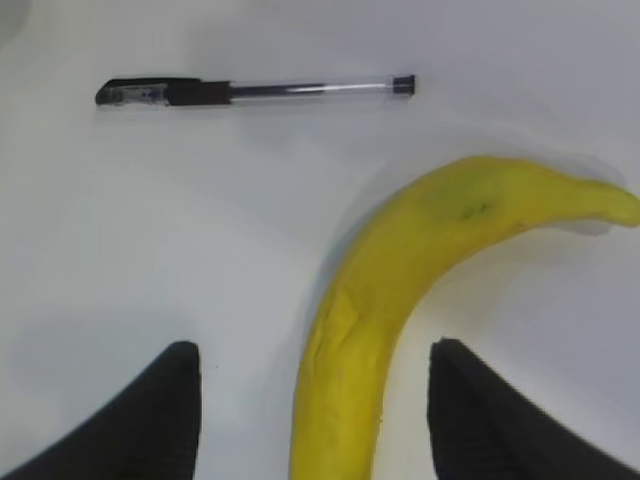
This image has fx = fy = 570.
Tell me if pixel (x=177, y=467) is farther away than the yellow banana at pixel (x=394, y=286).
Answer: No.
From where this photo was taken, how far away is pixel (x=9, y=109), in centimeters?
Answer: Looks like 28.8 cm.
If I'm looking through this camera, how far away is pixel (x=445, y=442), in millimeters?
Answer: I'd estimate 106 mm.
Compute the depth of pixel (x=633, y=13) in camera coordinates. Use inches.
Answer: Approximately 8.8 in.
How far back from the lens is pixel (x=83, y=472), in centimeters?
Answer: Around 7.2 cm.
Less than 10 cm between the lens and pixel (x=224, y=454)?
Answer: No.
